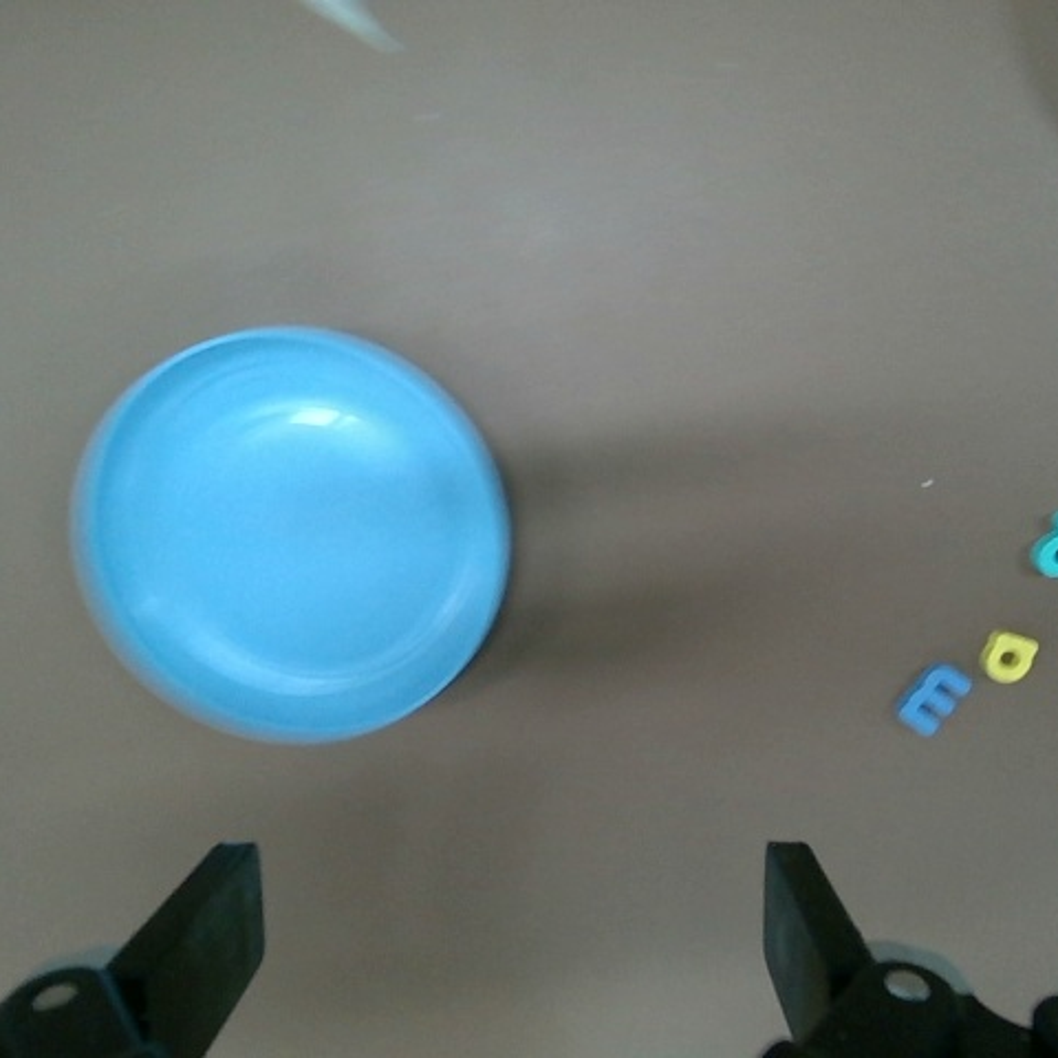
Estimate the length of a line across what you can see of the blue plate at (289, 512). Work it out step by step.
Physical size ≈ 19.9 cm
Edges: (290, 329), (290, 739)
Apparent size = 739 - 329 = 410 px
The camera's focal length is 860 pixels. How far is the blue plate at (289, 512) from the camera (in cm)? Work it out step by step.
Distance = focal length * physical size / apparent size = 860 * 19.9 / 410 = 41.7 cm
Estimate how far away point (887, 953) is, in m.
0.49
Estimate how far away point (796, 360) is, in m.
0.41
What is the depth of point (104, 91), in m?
0.38
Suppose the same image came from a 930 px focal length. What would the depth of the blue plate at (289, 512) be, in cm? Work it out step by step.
Distance = focal length * physical size / apparent size = 930 * 19.9 / 410 = 45.1 cm
